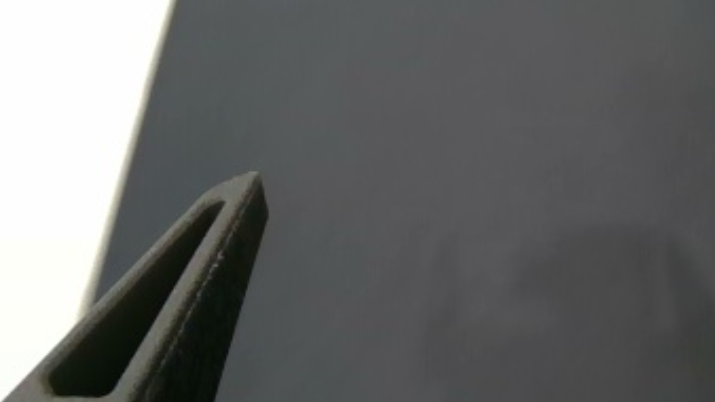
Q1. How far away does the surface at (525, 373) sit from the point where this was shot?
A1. 27.7 centimeters, roughly.

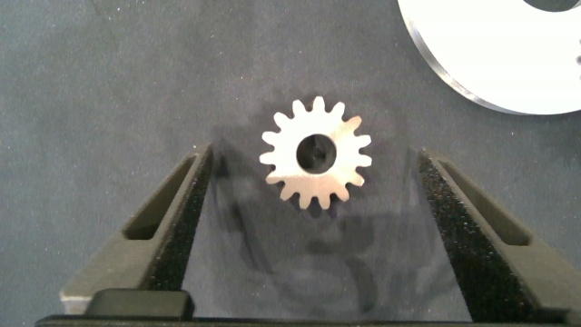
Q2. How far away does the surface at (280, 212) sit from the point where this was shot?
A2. 13.6 centimeters, roughly.

